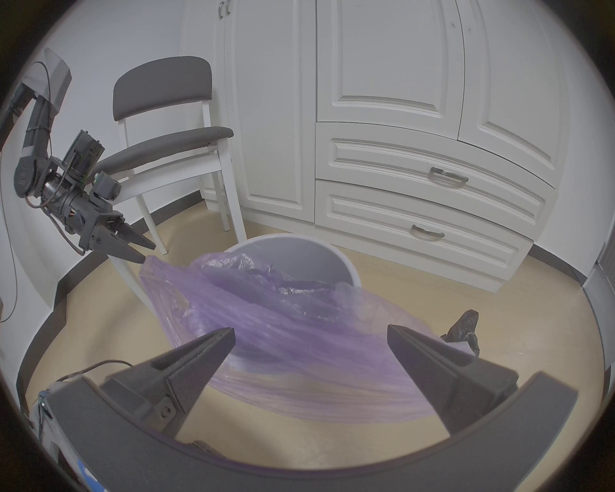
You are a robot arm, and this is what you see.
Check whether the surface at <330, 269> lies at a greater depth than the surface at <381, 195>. No.
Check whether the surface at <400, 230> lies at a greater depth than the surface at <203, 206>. No.
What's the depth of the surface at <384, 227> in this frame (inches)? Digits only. 20.8
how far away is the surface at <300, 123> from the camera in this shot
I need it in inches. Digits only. 17.8
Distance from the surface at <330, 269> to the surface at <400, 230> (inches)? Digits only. 14.5
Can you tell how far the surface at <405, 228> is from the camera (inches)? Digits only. 19.3
